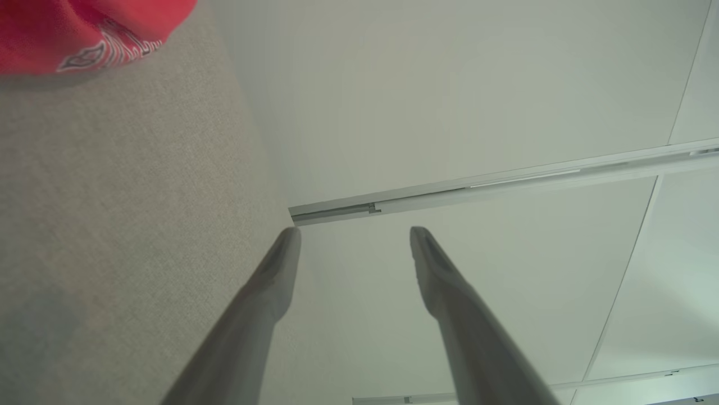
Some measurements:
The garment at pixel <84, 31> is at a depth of 9.4 cm.
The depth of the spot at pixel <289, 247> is 9.4 cm.
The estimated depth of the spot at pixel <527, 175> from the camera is 71.2 cm.
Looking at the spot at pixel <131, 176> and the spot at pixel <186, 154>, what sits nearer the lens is the spot at pixel <131, 176>.
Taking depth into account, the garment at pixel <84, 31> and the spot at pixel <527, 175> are 81.9 cm apart.
